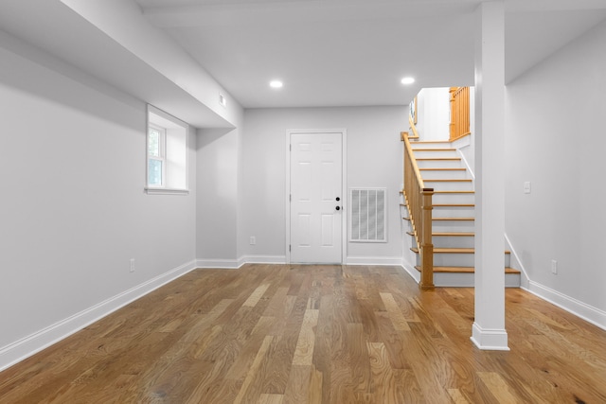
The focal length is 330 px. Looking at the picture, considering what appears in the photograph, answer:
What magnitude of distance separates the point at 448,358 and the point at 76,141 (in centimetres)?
311

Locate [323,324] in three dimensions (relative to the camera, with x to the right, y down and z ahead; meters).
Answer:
(0.16, 0.98, 2.69)

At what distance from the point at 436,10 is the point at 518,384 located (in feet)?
8.03

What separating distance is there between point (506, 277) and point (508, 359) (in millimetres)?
1976

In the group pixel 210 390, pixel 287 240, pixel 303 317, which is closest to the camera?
pixel 210 390

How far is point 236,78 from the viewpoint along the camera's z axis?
3.91 meters

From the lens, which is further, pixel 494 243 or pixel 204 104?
pixel 204 104

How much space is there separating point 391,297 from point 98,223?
2.84 metres

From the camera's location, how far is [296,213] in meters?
5.22

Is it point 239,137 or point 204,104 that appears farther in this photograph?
point 239,137

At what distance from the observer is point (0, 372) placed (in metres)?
1.95

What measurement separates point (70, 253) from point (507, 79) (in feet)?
15.6

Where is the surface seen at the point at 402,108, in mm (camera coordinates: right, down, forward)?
(1516, -1422, 5070)

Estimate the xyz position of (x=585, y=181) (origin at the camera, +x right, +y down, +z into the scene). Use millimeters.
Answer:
(2395, -177, 2832)

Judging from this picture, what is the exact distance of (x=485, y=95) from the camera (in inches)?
88.0

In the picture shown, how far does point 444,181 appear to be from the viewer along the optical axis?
498 centimetres

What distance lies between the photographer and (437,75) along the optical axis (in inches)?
150

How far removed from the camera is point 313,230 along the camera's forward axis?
17.1ft

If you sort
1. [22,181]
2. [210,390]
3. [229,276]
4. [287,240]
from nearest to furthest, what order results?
[210,390]
[22,181]
[229,276]
[287,240]

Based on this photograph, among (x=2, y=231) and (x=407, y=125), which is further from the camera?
(x=407, y=125)

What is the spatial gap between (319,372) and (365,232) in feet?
10.9

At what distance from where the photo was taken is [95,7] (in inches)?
78.4

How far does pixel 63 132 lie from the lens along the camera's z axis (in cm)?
250
